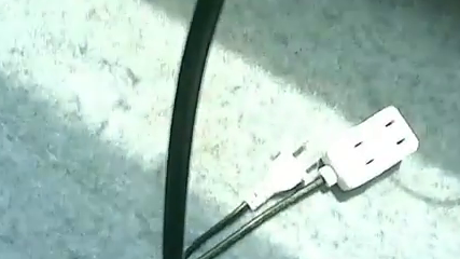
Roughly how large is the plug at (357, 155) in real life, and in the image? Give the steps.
Real size ≈ 5.7 cm
Opposite edges: (323, 178), (407, 124)
Size in pixels = sqrt((407 - 323)^2 + (178 - 124)^2) = 100 px
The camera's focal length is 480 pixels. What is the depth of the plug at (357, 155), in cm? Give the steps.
Distance = focal length * real size / size in pixels = 480 * 5.7 / 100 = 27.4 cm
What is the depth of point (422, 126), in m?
0.307
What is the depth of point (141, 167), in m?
0.293
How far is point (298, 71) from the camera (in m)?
0.306
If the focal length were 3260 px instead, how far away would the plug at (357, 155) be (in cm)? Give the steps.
Distance = focal length * real size / size in pixels = 3260 * 5.7 / 100 = 185.8 cm
